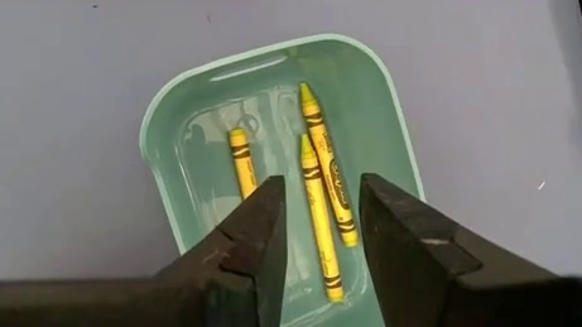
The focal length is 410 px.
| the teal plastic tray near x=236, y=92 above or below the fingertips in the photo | Above |
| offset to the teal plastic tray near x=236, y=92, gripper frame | Left 33 millimetres; up 2 millimetres; forward 105 millimetres |
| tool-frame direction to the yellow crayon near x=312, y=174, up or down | Down |
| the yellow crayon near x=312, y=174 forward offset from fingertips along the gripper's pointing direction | 96 millimetres |
